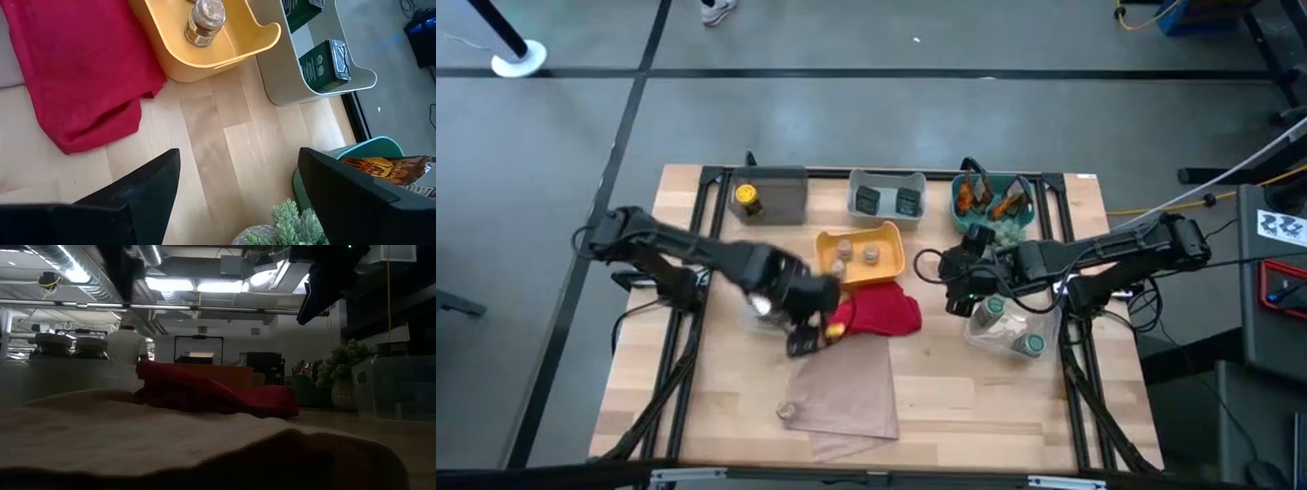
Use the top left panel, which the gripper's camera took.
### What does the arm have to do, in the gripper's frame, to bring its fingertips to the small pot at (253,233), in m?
Right: 0.025 meters, down: 0.121 meters, forward: 0.066 meters

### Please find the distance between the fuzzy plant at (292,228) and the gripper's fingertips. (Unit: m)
0.133 meters

